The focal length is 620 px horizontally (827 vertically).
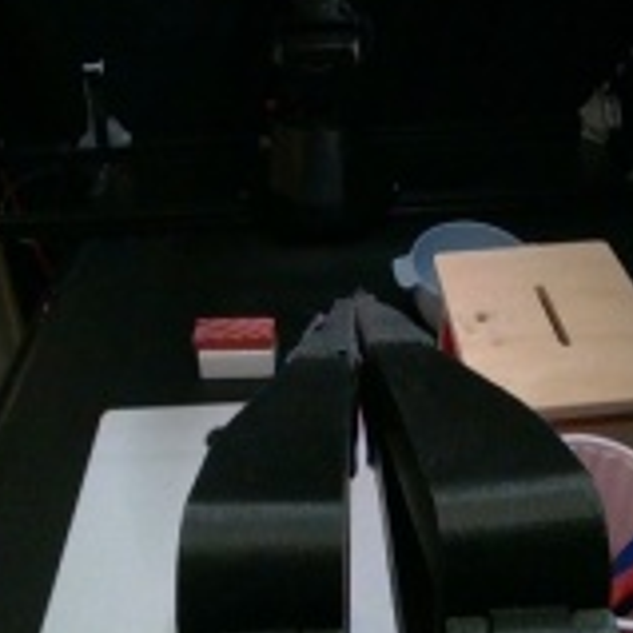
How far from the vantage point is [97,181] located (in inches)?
33.84

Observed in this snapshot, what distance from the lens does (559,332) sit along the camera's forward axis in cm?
46.4

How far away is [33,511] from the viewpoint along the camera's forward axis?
0.486 m

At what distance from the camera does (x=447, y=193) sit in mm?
804

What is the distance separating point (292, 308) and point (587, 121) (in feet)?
1.910

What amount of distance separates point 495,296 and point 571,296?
59 millimetres

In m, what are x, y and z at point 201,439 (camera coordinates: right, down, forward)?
(-0.098, 0.077, 0.535)

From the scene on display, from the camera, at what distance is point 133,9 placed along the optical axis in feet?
2.905

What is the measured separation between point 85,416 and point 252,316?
17.7 centimetres

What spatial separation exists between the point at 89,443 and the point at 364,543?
0.789 ft

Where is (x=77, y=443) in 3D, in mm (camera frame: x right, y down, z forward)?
(-201, 80, 532)

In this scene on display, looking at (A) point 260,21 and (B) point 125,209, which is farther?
(A) point 260,21

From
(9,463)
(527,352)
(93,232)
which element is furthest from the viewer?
(93,232)

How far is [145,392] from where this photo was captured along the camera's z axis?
57.1 centimetres

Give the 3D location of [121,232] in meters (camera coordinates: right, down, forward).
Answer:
(-0.237, -0.077, 0.756)

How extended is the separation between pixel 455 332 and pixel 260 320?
200 mm

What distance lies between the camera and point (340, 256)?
716 millimetres

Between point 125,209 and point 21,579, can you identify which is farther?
point 125,209

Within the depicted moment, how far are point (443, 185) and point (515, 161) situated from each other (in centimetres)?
12.8

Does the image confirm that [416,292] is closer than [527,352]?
No

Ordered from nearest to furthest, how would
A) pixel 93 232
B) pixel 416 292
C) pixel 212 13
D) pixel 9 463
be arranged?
pixel 9 463, pixel 416 292, pixel 93 232, pixel 212 13

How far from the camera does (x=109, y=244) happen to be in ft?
2.420

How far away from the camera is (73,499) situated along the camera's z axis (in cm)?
49.3
